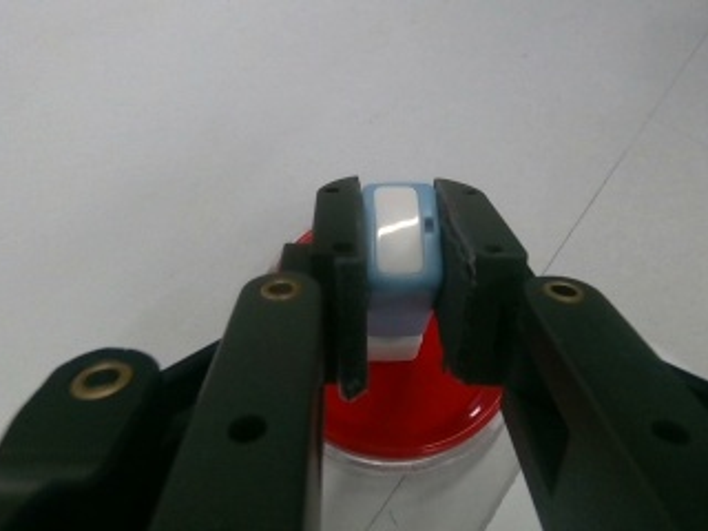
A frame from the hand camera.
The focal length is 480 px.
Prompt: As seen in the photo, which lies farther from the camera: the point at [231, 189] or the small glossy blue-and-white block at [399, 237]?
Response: Looks like the point at [231, 189].

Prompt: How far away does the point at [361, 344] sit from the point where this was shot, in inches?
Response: I'd estimate 3.5 inches.

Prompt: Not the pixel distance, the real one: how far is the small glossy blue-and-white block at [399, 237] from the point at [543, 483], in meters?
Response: The distance is about 0.052 meters.

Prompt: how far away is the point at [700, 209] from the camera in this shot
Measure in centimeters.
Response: 18.0 centimeters, roughly.

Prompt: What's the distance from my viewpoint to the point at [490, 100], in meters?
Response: 0.200 meters, roughly.

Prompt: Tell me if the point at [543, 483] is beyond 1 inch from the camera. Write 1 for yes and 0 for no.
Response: 1

